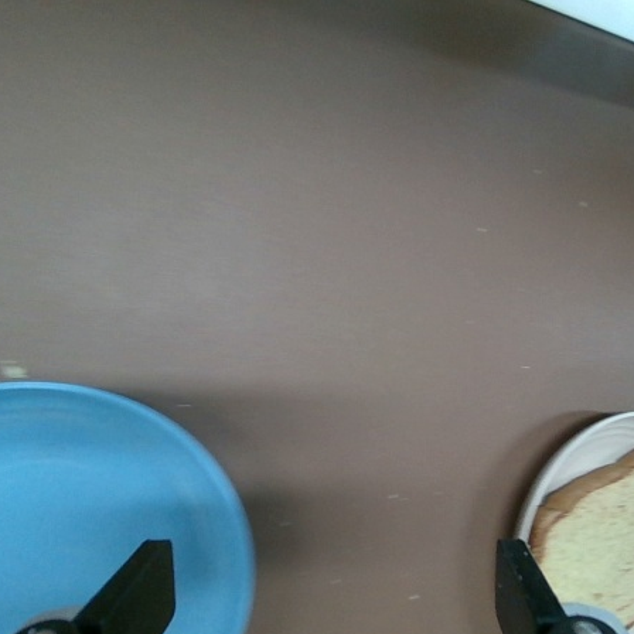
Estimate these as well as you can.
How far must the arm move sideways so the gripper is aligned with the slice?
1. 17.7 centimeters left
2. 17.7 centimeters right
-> 2
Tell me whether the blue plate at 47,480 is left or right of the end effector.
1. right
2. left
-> 2
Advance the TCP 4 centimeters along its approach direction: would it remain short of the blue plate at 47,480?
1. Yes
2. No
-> 1
